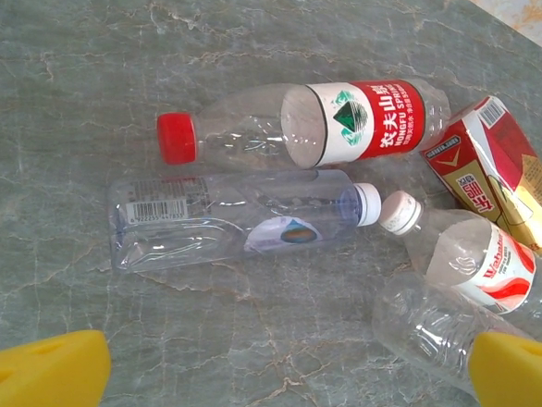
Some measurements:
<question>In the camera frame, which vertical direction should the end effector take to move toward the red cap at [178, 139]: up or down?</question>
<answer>Up</answer>
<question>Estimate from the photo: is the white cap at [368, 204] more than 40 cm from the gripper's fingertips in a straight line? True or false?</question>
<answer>False</answer>
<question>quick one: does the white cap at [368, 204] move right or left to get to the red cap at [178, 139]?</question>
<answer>Left</answer>
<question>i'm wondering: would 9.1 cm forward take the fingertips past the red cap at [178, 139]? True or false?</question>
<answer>False</answer>
